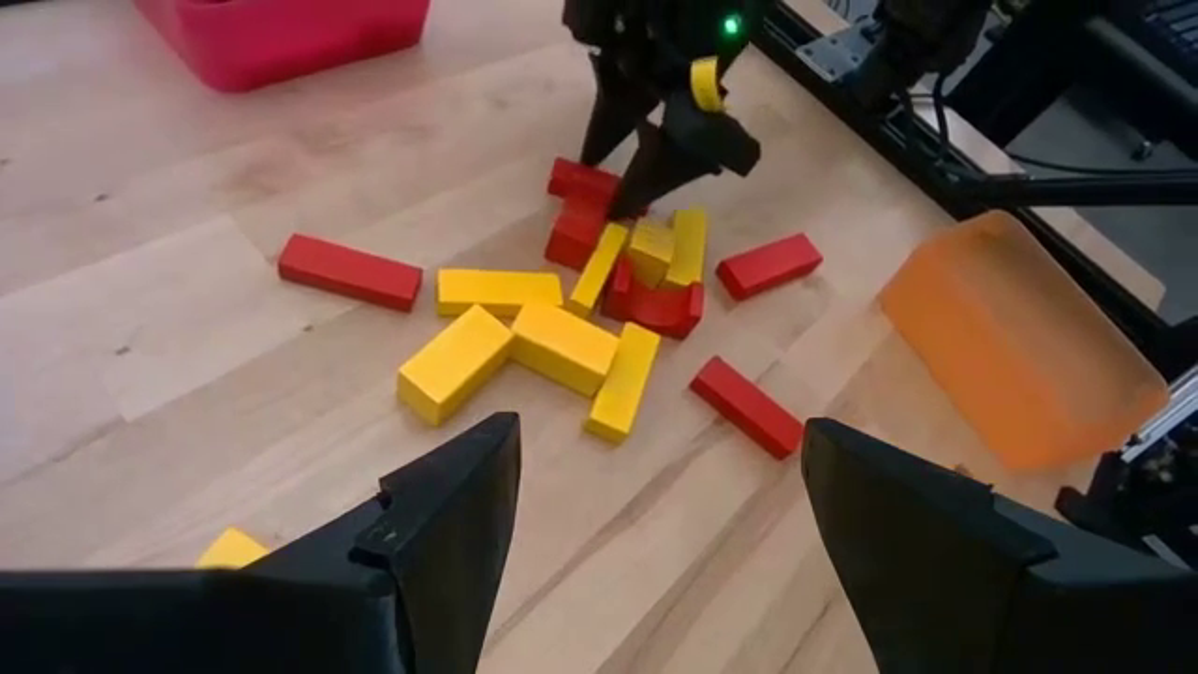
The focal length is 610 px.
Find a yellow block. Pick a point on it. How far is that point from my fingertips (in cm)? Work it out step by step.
Where the fingertips would meet: at (660, 449), depth: about 11.0 cm
Yellow block: at (459, 358), depth: about 32.4 cm
Forward = object depth - fingertip depth = 32.4 - 11.0 = 21.4 cm
Right of the fingertips: about -8.7 cm
Down from the fingertips: about -1.1 cm
Straight-line distance = sqrt(forward^2 + right^2 + down^2) = sqrt(21.4^2 + (-8.7)^2 + (-1.1)^2) = 23.1 cm
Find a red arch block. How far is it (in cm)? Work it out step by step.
Pixel: (663, 309)
Edge pixels: (609, 284), (701, 315)
Span in pixels = sqrt((701 - 609)^2 + (315 - 284)^2) = 97 px
Real span: about 6.3 cm
Depth = focal length * real span / span in pixels = 610 * 6.3 / 97 = 39.6 cm
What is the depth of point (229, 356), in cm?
31.5
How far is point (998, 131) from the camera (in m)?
1.165
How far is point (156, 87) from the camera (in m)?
0.384
